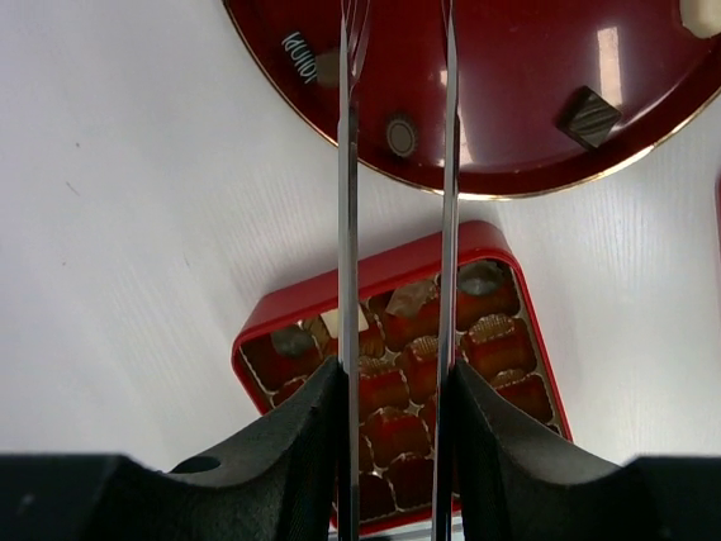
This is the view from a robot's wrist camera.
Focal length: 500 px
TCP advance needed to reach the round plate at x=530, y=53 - 203 mm
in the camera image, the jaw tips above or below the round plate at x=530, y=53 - Below
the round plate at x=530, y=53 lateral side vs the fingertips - Right
